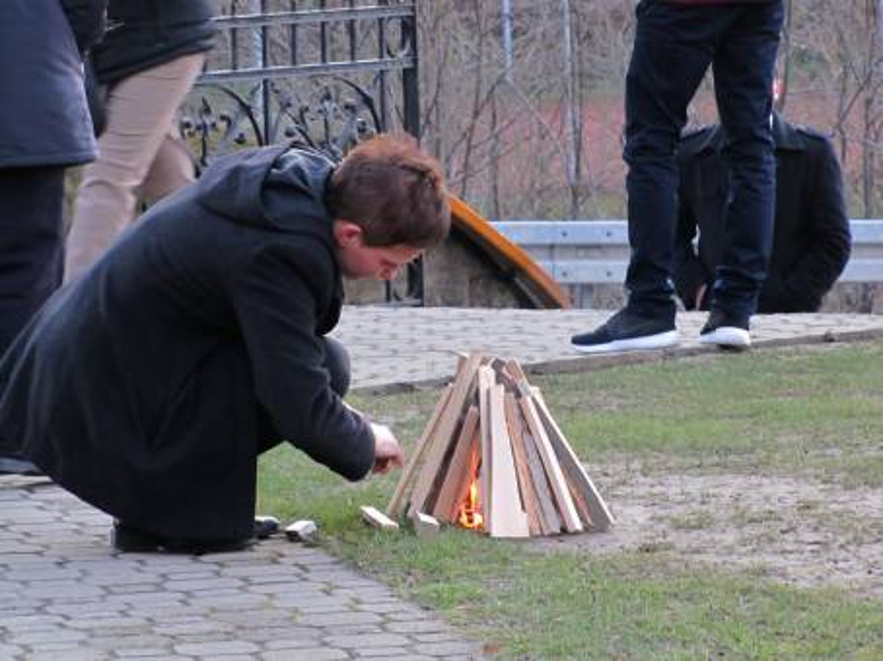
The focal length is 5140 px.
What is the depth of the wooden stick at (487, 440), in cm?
1195.2
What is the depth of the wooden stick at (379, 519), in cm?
1209.8
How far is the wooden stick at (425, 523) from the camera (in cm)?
1178.2
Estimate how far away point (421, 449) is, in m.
12.245
